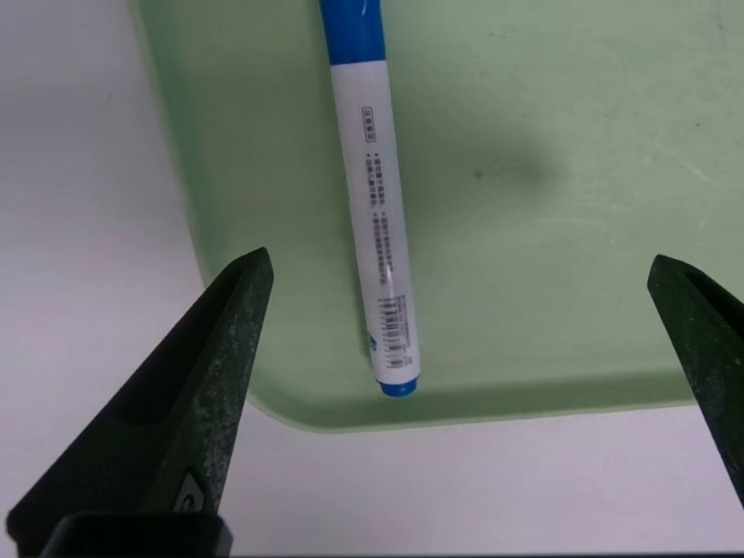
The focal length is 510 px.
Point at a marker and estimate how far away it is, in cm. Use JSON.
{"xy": [377, 212], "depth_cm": 14.8}
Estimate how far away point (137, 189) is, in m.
0.160
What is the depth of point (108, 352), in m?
0.183
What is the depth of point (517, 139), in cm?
15.6
